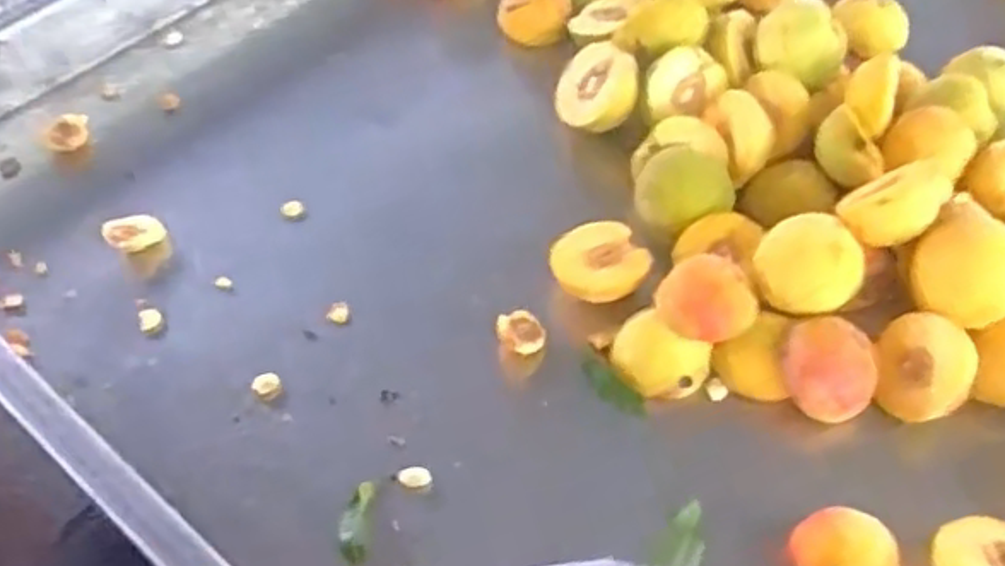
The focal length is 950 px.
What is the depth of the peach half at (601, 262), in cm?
56.8
